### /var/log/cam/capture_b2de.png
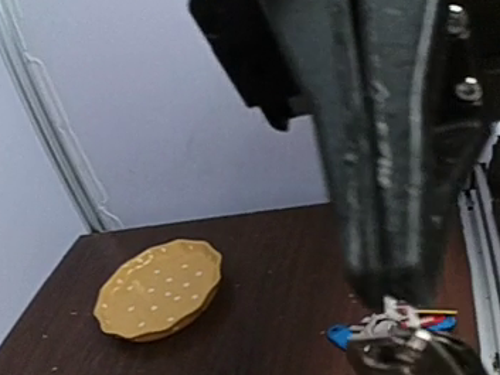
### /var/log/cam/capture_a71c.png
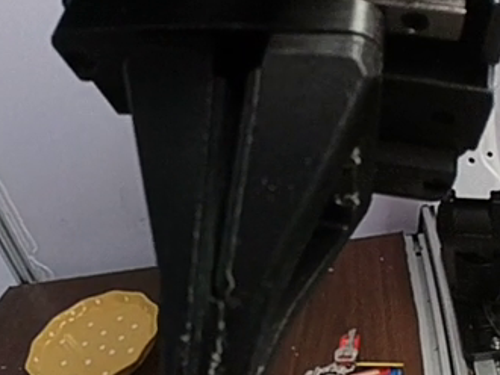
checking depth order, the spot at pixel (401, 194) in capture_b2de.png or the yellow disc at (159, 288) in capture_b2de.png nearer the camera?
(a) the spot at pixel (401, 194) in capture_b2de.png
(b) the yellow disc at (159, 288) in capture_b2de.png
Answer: (a)
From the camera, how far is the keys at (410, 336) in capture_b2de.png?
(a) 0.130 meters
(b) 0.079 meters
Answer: (b)
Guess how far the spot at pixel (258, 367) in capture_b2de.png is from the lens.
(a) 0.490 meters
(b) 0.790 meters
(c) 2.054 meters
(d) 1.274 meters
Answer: (a)
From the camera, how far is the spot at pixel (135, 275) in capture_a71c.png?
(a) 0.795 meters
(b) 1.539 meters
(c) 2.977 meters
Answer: (a)
